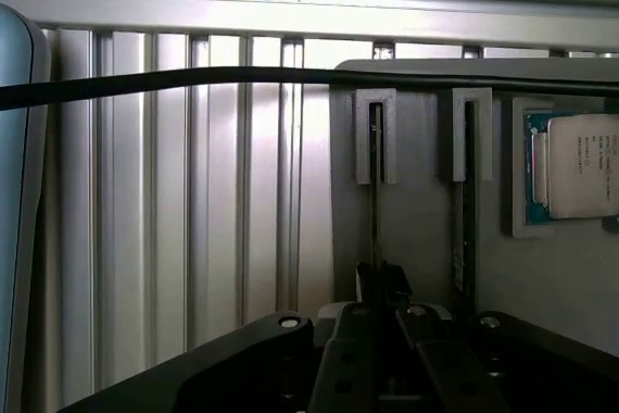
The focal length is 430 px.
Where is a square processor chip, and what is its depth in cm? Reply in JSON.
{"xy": [588, 162], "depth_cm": 17.0}
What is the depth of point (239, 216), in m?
0.187
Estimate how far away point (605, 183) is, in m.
0.171
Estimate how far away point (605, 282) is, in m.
0.187
